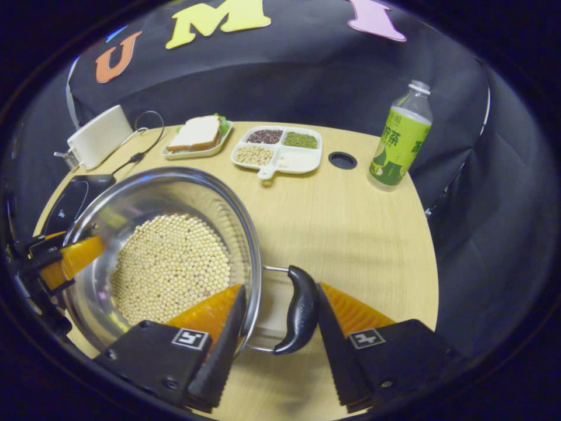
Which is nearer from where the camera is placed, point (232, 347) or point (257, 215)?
point (232, 347)

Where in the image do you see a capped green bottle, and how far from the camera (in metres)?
(401, 137), 0.201 metres

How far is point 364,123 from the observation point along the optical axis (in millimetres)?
501

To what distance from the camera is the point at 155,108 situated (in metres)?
0.499

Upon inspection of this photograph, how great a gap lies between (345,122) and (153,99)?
0.699 meters

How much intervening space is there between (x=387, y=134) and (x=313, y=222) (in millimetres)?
184

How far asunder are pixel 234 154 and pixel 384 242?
30.3 centimetres

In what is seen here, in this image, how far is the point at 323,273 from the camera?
20.4 cm

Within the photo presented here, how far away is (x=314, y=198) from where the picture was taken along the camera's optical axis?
0.278 m

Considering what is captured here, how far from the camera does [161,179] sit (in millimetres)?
198

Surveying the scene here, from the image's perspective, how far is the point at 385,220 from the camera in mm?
250

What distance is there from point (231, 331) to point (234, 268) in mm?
108

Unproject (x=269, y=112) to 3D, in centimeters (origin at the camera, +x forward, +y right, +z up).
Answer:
(52.2, -3.3, 35.2)

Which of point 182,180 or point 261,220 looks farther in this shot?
point 261,220

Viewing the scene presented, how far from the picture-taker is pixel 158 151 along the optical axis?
385 mm

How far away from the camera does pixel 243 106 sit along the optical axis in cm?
50.9

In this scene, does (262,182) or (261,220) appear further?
(262,182)

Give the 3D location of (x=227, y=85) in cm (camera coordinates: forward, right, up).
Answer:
(44.7, -16.3, 44.3)

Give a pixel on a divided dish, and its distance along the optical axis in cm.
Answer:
(279,152), 33.3 cm
